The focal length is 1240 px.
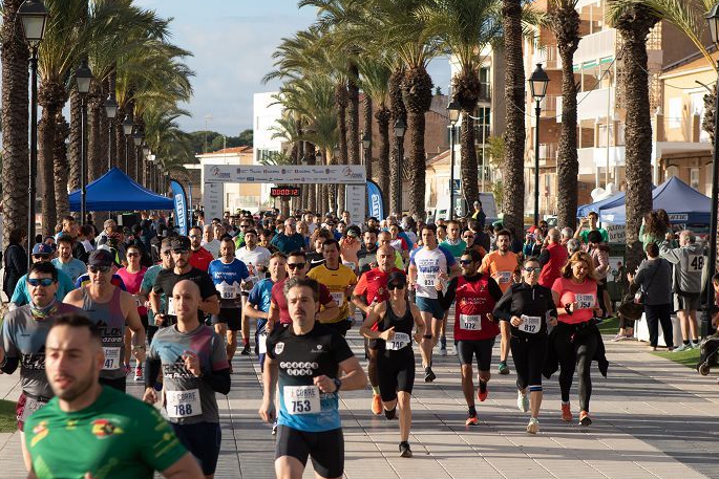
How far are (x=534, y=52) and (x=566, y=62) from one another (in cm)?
4184

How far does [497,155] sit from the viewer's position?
80.0m

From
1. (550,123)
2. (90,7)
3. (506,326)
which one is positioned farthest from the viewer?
(550,123)

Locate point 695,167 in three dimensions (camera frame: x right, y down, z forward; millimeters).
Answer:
(14052, -3042, 52387)

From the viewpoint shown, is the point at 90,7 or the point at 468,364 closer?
the point at 468,364

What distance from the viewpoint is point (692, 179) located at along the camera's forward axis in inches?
2064

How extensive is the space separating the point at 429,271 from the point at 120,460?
12.1 m

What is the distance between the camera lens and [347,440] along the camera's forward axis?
12.0 m

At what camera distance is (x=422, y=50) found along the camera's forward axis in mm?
42819

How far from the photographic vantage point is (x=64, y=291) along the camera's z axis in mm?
11477

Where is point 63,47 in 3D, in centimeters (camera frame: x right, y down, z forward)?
(-789, -512, 3264)

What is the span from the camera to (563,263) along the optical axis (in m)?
16.7

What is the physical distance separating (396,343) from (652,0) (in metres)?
12.4

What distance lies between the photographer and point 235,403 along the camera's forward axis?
1417 centimetres

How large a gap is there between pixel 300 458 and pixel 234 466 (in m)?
3.17

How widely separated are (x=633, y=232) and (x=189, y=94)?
4863 centimetres

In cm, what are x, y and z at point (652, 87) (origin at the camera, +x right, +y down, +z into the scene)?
(1330, -692, 5667)

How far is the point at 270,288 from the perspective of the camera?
46.8 feet

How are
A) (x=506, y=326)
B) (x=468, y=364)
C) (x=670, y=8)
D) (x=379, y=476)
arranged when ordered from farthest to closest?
(x=670, y=8), (x=506, y=326), (x=468, y=364), (x=379, y=476)

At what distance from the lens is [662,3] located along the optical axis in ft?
70.4

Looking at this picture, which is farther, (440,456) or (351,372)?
(440,456)

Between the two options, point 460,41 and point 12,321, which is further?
point 460,41

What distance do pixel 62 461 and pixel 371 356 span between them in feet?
29.7
